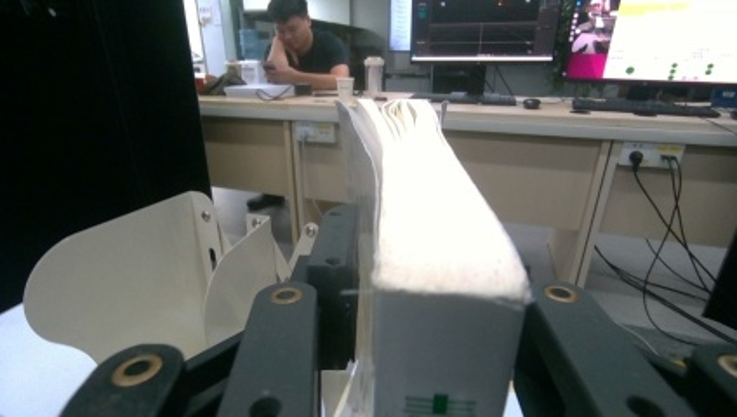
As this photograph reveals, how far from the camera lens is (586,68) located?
60.25 inches

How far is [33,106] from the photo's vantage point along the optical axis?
43.41 inches

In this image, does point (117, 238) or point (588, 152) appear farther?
point (588, 152)

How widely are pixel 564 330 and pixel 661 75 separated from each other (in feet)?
5.97

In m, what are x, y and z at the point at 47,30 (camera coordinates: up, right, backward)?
(0.521, -0.933, -1.095)

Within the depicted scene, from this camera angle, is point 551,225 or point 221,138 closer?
point 551,225

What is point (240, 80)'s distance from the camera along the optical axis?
1903 millimetres

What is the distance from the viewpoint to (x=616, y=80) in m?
1.50

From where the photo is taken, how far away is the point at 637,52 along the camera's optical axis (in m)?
1.43

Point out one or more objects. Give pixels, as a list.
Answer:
- book (433, 226)

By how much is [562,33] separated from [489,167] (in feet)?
2.20

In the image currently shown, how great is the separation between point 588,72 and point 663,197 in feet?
1.95

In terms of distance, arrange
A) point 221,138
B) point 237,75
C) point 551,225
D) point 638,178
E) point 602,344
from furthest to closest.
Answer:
point 237,75
point 221,138
point 551,225
point 638,178
point 602,344

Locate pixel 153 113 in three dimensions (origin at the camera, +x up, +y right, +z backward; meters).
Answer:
(0.331, -0.745, -1.307)

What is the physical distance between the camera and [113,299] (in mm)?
280

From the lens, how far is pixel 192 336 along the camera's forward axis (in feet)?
1.18

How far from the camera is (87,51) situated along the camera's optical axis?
1.17 metres

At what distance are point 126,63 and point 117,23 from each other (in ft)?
0.39
